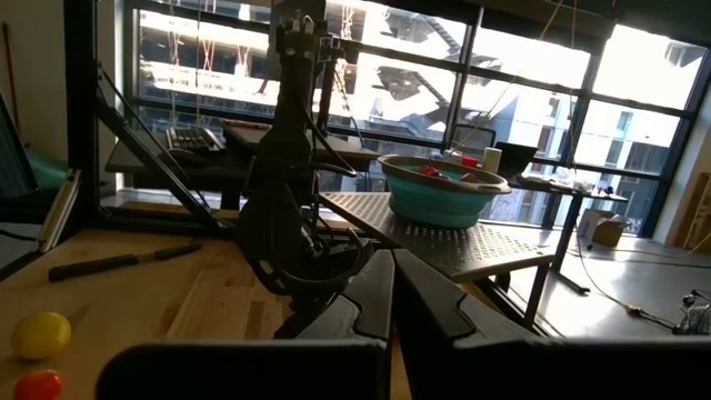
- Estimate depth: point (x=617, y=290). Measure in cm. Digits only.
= 297.9
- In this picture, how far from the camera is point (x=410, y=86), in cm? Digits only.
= 346.3
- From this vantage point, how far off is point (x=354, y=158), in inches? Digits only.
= 46.7
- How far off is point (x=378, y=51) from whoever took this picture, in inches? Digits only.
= 132.1
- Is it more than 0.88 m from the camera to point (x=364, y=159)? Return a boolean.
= True
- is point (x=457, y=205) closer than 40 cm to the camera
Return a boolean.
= False
